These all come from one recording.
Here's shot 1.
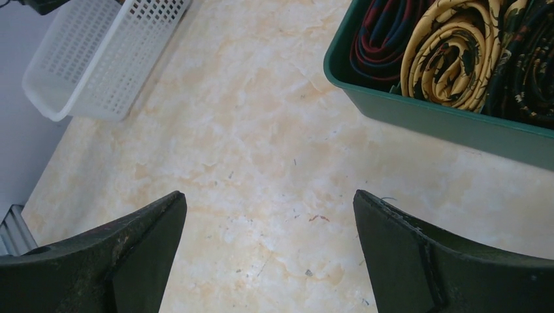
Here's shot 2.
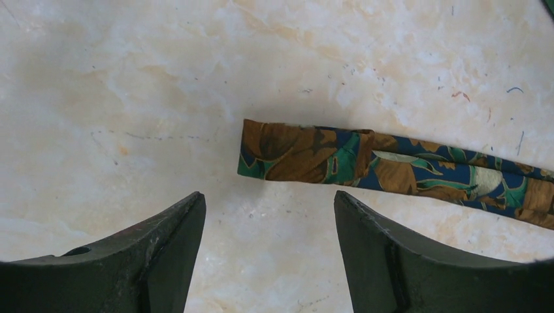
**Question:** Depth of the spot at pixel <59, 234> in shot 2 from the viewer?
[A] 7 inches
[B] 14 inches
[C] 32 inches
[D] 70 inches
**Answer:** A

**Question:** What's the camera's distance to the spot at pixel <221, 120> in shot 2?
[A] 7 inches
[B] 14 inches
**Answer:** A

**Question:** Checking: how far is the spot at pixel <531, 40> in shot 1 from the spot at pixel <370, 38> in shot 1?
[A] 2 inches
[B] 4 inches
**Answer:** B

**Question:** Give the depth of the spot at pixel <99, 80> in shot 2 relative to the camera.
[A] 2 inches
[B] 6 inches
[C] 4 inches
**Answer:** B

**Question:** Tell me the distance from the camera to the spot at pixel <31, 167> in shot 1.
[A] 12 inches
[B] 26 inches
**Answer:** B

